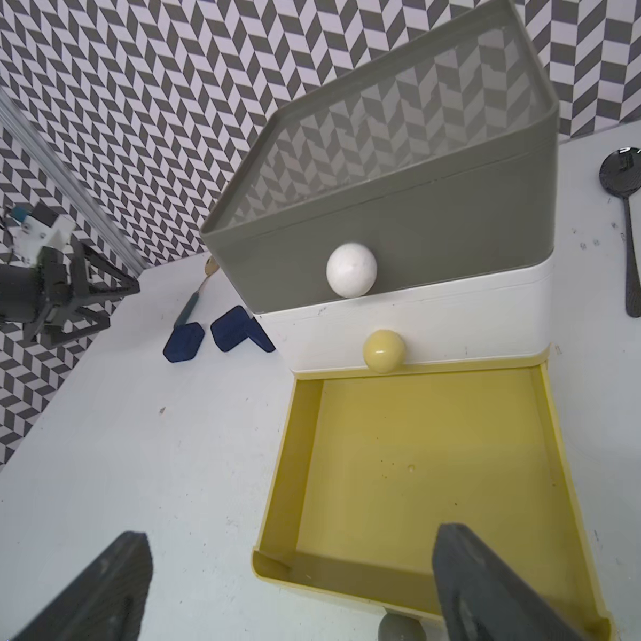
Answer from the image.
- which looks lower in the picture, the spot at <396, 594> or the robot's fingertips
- the spot at <396, 594>
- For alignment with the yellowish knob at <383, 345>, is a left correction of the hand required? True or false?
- false
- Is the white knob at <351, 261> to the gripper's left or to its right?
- right
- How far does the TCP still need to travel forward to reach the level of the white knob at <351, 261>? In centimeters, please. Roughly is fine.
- 13cm
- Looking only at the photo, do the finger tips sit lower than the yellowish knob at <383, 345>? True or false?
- true
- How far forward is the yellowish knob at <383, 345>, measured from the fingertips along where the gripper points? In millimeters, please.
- 151mm
